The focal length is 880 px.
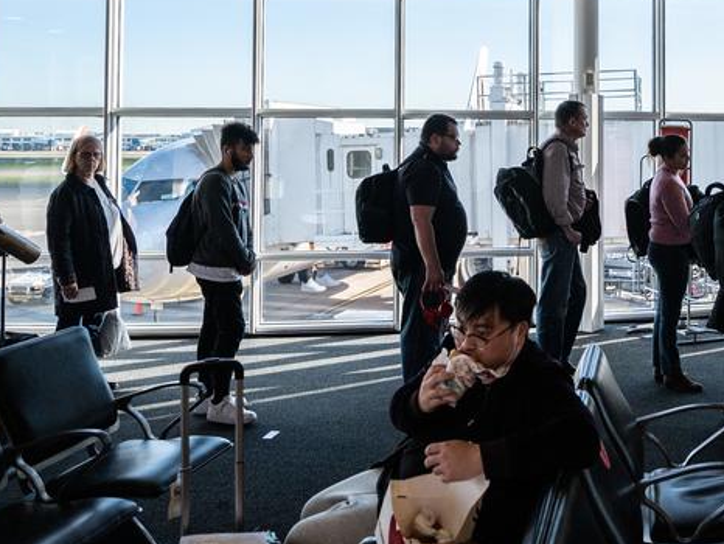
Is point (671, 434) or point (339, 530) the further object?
point (671, 434)

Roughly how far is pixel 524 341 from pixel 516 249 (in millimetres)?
7056

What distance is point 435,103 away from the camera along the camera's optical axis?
8775mm

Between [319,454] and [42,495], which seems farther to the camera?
[319,454]

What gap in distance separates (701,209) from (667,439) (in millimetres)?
1490

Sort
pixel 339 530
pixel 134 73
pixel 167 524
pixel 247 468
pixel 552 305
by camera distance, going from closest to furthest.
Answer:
1. pixel 339 530
2. pixel 167 524
3. pixel 247 468
4. pixel 552 305
5. pixel 134 73

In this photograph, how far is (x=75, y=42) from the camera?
27.3ft

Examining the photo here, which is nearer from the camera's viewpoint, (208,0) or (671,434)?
(671,434)

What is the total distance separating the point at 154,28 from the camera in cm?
838

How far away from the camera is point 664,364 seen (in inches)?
230

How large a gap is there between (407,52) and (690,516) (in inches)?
268

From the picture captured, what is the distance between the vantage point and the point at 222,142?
15.1 ft

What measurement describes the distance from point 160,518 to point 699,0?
810 cm

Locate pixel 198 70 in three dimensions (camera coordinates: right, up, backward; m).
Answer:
(-1.59, 1.95, -8.44)

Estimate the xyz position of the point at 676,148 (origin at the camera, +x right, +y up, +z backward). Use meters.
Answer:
(1.99, 0.78, -5.69)

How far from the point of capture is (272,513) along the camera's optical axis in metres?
3.50

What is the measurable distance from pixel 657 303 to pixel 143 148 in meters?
5.03

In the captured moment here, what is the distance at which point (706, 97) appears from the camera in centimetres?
934

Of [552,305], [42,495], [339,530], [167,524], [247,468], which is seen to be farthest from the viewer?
[552,305]

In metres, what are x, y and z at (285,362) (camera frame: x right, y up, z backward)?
(-0.62, -0.73, -7.03)

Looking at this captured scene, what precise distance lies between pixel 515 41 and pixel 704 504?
7007 mm

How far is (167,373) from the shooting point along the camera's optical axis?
6565 millimetres

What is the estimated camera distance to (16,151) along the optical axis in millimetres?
8402
